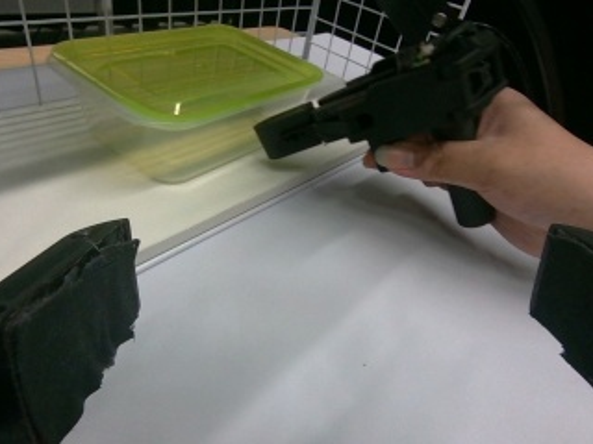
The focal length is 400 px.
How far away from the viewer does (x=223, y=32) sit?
32.1 centimetres

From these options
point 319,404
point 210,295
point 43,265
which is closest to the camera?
point 43,265

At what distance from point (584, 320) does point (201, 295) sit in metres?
0.163

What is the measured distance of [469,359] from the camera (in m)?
0.206

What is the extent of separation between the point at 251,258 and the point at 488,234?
0.180 m

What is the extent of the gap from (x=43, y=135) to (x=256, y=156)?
0.134 metres

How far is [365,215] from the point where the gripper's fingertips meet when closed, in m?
0.172

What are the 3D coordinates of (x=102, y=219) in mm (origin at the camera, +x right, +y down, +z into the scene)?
(-100, -1, 207)

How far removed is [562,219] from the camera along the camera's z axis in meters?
0.209

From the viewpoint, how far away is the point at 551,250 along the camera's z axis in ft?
0.273

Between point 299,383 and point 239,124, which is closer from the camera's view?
point 299,383

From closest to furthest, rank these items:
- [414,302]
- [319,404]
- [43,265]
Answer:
[43,265] < [319,404] < [414,302]

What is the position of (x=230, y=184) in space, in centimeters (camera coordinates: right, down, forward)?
(-4.1, -2.4, 25.4)

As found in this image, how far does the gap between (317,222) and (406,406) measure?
12.3 centimetres

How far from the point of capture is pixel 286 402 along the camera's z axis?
0.169 meters

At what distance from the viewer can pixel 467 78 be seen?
187 mm

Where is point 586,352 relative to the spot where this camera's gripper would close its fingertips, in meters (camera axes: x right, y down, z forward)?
(0.046, 0.018, -0.037)

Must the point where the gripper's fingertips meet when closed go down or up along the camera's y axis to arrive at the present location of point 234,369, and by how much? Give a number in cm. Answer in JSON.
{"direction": "down", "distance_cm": 5.7}

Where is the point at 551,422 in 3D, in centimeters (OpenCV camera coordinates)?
(12.0, 9.5, 18.8)

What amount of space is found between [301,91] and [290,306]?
0.486 feet

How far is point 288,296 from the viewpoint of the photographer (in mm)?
213

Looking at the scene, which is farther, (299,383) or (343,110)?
(343,110)

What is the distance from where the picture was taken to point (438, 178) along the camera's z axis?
225mm

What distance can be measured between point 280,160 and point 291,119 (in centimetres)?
4.8

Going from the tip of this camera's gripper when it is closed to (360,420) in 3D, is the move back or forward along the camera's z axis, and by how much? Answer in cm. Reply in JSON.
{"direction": "forward", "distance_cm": 5.7}

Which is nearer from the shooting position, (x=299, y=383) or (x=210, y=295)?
(x=299, y=383)

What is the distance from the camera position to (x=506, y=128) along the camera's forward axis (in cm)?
21.4
